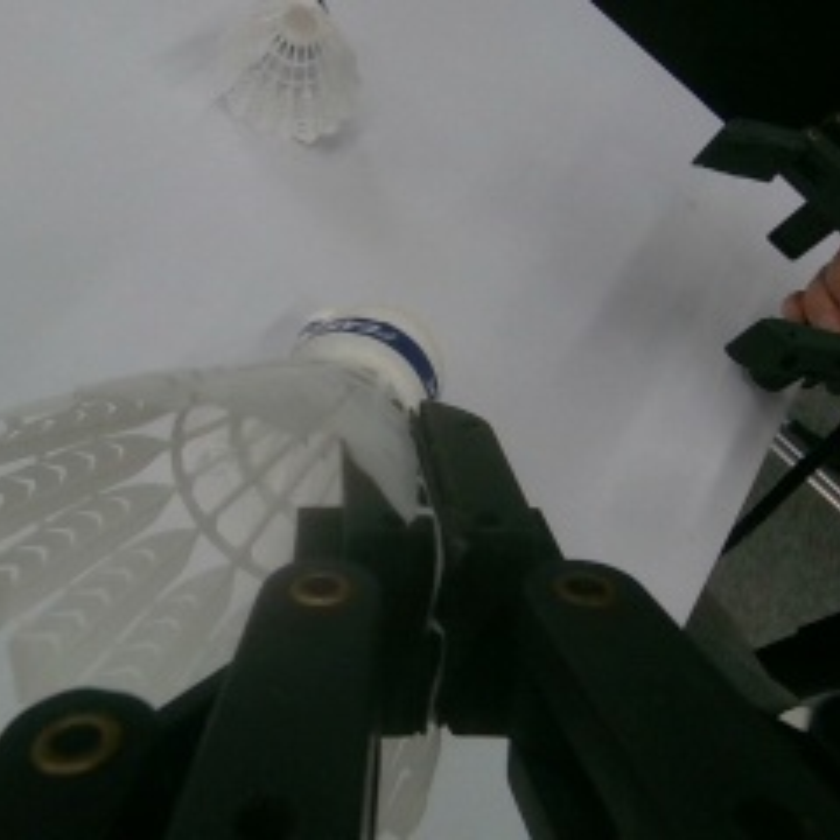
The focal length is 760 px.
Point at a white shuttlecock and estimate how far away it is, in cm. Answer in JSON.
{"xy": [288, 54], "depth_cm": 36.9}
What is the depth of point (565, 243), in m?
0.398
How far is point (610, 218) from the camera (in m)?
0.417
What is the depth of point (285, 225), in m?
0.341
